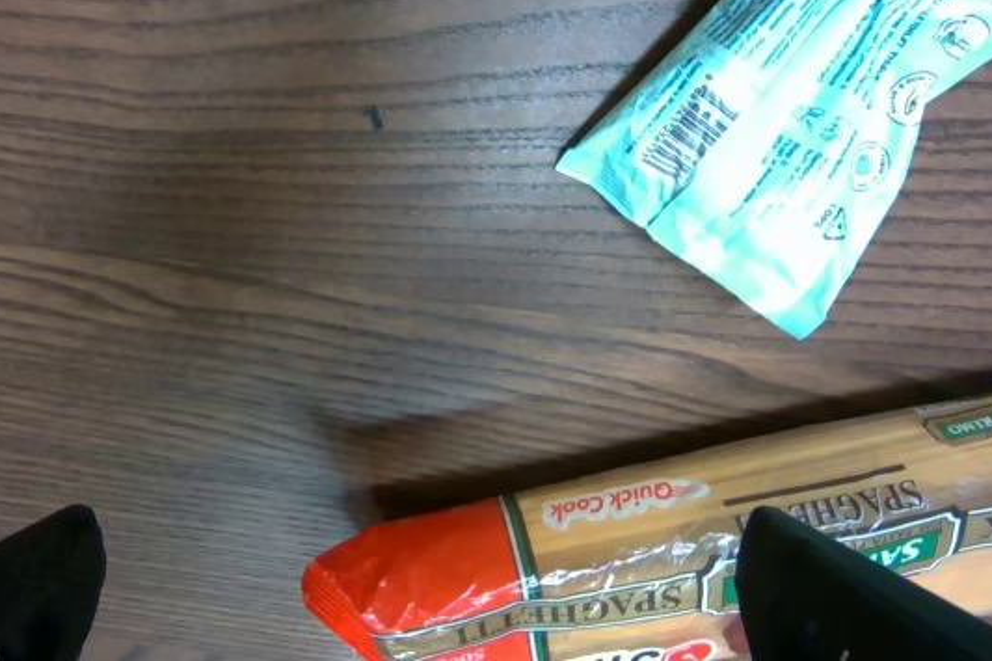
Would the hand remain short of the crinkled wipes packet seen at <749, 155> following a 13 centimeters forward move along its axis?
a) No
b) Yes
a

Is the crinkled wipes packet seen at <749, 155> positioned to the left or right of the gripper in this frame?
a) left
b) right
b

Where is the crinkled wipes packet seen at <749, 155> vertically relative to where my hand is pointing, in the wrist camera image?
a) 4 centimeters up
b) 4 centimeters down
a

